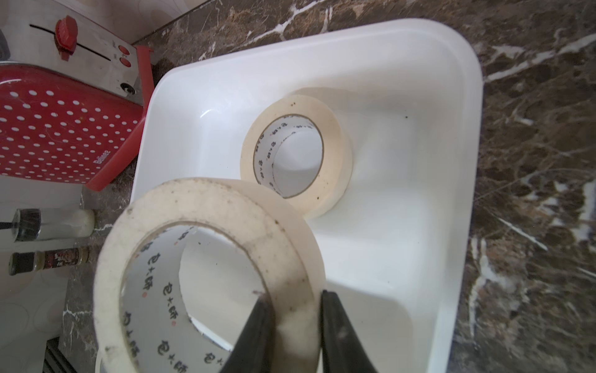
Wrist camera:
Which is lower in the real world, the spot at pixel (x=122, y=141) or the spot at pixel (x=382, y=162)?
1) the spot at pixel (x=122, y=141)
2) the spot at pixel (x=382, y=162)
2
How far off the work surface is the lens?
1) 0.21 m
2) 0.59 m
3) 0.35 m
1
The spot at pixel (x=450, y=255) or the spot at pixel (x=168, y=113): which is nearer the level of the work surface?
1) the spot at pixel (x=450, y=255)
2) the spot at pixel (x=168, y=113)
2
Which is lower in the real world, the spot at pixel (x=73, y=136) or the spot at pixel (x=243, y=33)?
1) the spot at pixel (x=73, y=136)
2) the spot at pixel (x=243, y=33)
2
